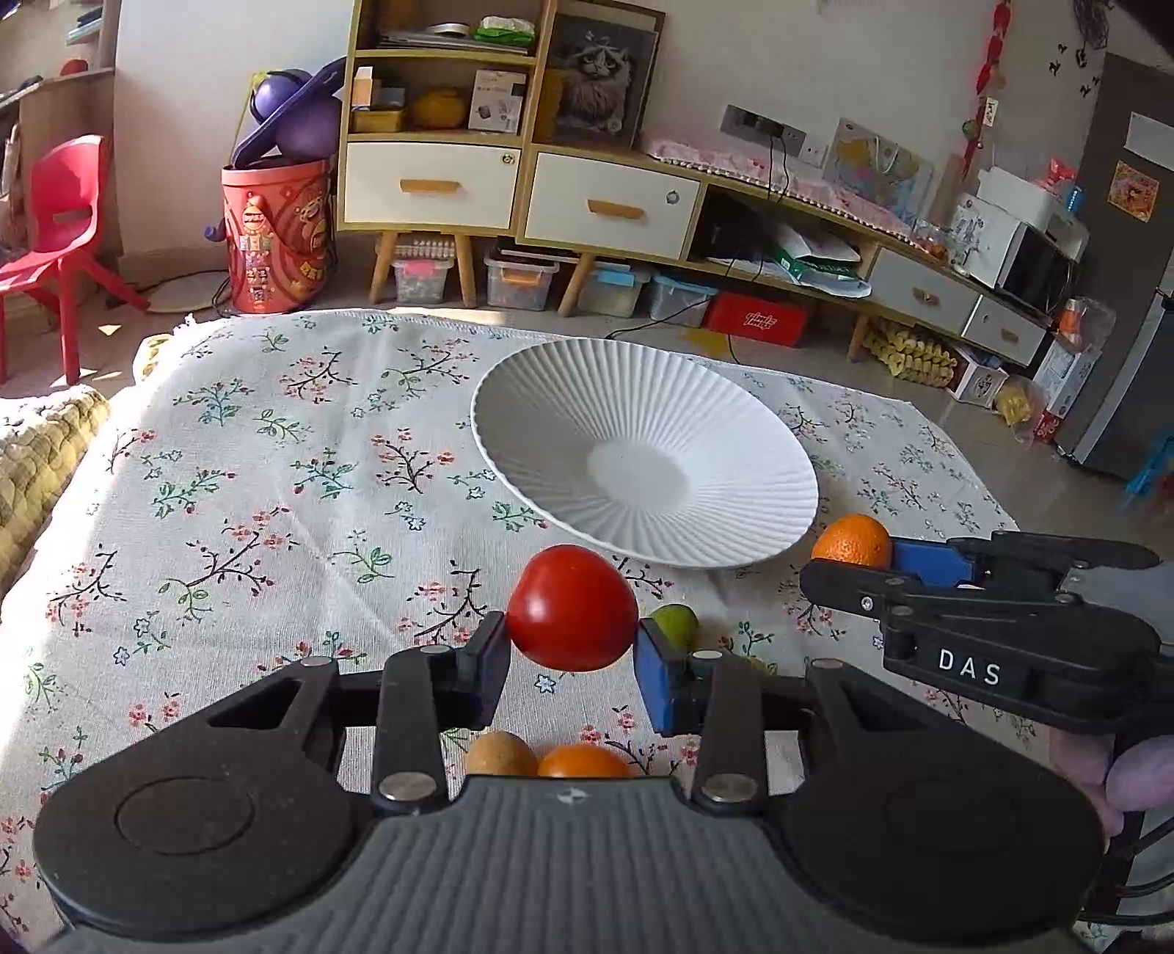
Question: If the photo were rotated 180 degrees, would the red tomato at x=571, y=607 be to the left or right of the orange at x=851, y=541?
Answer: right

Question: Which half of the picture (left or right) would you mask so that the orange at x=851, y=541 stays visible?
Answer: left

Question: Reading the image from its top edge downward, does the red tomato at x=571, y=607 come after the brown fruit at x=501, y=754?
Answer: no

